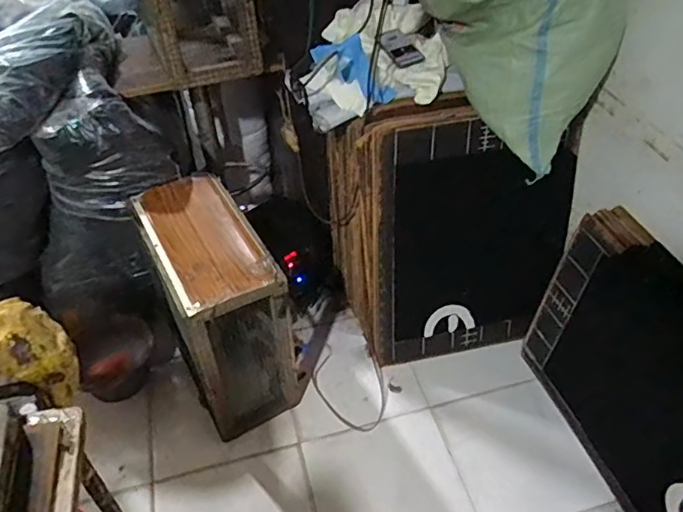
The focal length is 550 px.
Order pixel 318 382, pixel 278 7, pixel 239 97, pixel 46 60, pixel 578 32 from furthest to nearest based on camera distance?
pixel 239 97, pixel 318 382, pixel 278 7, pixel 46 60, pixel 578 32

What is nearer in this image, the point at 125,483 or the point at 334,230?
the point at 125,483

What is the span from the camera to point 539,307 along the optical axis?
65.72 inches

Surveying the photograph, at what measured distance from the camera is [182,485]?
150.1 cm

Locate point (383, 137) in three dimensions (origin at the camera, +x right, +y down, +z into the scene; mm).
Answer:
(103, -292, 1349)

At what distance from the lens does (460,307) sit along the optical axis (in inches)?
67.21

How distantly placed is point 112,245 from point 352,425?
2.898 feet

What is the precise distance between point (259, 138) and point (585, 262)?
1291 millimetres

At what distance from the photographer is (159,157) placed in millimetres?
1504

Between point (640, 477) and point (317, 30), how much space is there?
1.429m

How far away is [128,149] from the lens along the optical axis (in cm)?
145.9

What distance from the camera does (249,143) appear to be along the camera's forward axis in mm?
2128

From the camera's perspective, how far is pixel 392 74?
141.7cm

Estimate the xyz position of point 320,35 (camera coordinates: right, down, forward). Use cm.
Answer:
(-5.7, -61.4, 153.3)

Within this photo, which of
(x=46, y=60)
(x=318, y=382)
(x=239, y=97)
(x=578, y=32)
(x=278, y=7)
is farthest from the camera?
(x=239, y=97)

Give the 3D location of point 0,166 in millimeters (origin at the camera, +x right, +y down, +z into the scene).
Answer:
(-878, -231, 1449)

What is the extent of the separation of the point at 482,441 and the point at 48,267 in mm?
1386

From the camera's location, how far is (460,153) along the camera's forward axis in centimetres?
141.7

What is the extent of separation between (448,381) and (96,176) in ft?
3.918

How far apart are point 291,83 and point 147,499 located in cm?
116.4

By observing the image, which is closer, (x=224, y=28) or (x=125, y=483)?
(x=125, y=483)

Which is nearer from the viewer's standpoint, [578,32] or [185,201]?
[578,32]

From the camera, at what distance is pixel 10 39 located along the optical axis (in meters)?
1.418
